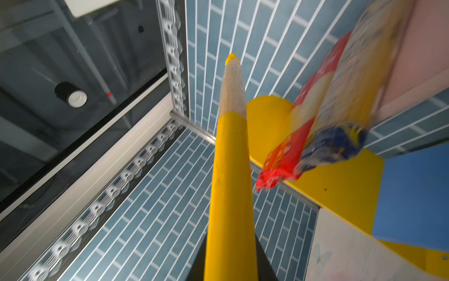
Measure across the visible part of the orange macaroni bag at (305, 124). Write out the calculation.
True size ≈ 24.4 cm
Edges: (278, 180), (349, 37)
Size in the image = sqrt((349 - 278)^2 + (180 - 37)^2) = 160 px
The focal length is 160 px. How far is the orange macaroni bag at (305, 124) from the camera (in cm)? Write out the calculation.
Distance = focal length * true size / size in the image = 160 * 24.4 / 160 = 24.4 cm
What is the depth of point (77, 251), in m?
0.591
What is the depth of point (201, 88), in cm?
65.9
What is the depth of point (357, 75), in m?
0.155
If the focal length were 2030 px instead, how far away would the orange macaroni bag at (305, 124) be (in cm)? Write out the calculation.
Distance = focal length * true size / size in the image = 2030 * 24.4 / 160 = 309.6 cm
